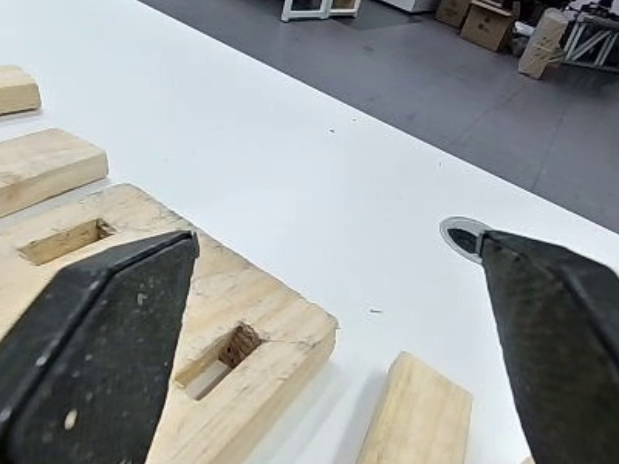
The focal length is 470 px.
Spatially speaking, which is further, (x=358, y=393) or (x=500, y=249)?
(x=358, y=393)

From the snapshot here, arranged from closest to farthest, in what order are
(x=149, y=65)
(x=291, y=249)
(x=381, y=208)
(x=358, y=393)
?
(x=358, y=393) < (x=291, y=249) < (x=381, y=208) < (x=149, y=65)

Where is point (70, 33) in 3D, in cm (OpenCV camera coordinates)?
(-23.1, -19.3, 46.9)

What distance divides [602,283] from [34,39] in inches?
19.75

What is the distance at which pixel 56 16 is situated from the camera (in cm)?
49.3

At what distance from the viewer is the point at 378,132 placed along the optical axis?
1.516ft

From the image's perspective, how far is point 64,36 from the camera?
0.458 metres

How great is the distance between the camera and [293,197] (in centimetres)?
33.4

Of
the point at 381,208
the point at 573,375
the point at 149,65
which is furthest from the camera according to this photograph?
the point at 149,65

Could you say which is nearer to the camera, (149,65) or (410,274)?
(410,274)

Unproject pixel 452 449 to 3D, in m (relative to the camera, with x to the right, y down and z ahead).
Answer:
(0.054, 0.082, 0.177)

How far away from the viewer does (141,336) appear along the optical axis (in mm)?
80

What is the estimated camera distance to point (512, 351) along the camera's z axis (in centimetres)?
8.5

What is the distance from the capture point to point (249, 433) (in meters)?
0.169

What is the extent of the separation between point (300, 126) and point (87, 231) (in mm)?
245

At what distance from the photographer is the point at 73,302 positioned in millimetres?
67

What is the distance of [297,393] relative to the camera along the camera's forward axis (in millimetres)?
196

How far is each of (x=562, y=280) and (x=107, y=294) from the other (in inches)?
2.60

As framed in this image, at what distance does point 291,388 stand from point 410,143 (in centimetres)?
32.8

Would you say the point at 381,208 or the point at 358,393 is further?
the point at 381,208

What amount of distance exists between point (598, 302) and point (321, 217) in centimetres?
26.2

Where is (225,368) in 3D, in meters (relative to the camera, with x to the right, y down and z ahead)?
(-0.033, 0.054, 0.189)

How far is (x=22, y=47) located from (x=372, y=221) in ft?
1.109
